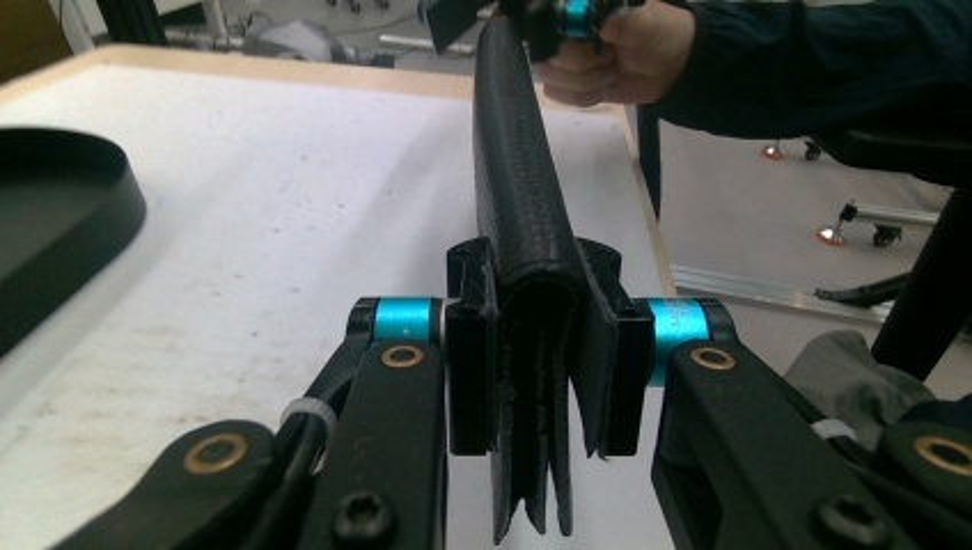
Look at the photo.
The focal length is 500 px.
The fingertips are 98 millimeters off the table.
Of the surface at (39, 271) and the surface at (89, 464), the surface at (39, 271) is higher.
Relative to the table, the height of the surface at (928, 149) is 50 millimeters.
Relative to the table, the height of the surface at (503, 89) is 113 millimeters.
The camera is 177 millimeters above the table.
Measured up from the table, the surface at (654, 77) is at 66 millimeters.
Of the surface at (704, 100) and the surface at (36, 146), the surface at (704, 100) is higher.
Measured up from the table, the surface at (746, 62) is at 80 millimeters.
